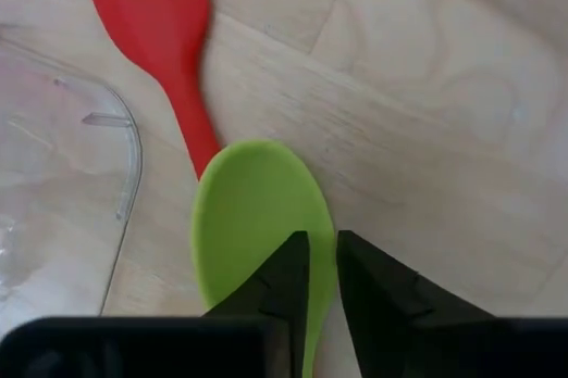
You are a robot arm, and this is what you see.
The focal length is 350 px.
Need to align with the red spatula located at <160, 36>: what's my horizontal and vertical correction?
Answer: Left: 6 cm, up: 6 cm
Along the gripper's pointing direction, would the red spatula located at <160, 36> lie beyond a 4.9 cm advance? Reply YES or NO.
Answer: NO
